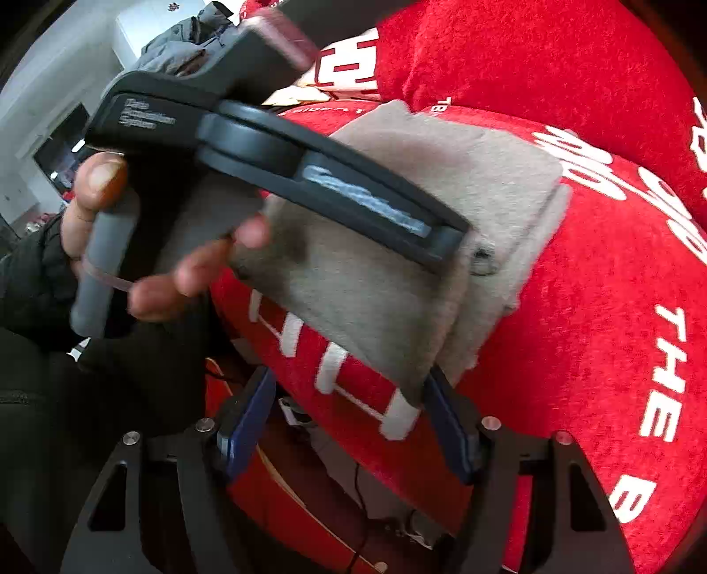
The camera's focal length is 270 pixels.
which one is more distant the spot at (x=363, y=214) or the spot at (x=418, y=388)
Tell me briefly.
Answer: The farther one is the spot at (x=418, y=388).
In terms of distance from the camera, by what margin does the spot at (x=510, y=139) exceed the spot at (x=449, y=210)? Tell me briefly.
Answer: 12.1 cm.
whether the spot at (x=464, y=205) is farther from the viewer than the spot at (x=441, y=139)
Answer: no
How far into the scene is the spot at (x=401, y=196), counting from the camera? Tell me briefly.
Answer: It's 6.4 cm away.
